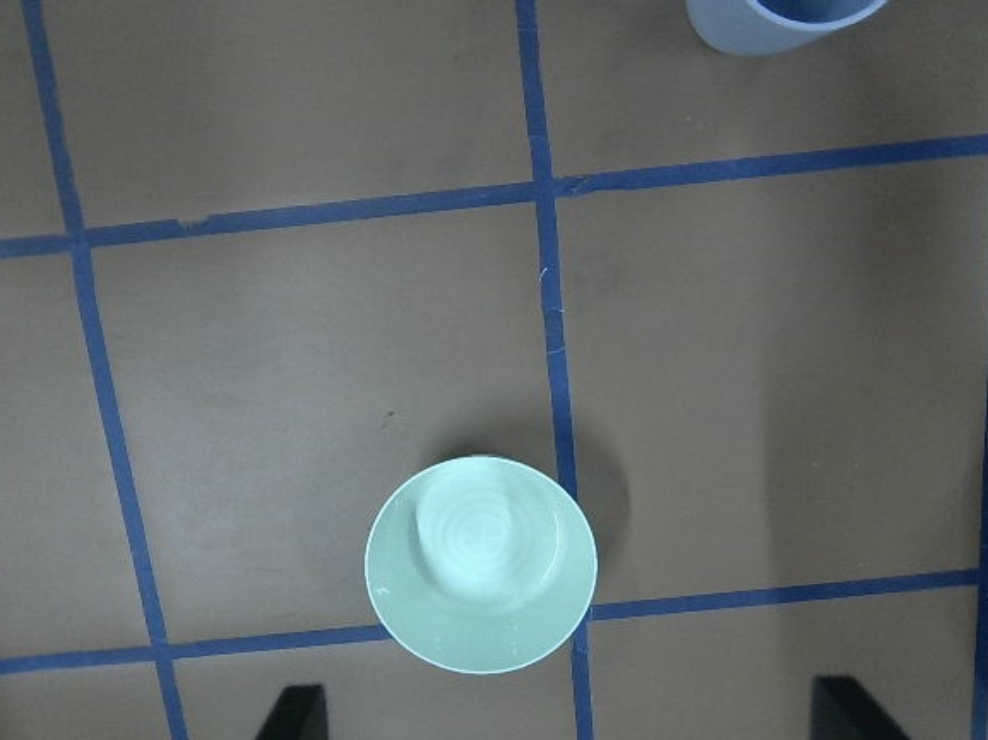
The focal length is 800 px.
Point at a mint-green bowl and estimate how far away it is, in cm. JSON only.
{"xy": [480, 555], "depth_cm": 45.3}
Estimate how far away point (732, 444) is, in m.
0.440
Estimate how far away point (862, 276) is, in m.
0.420
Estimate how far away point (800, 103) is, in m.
0.401
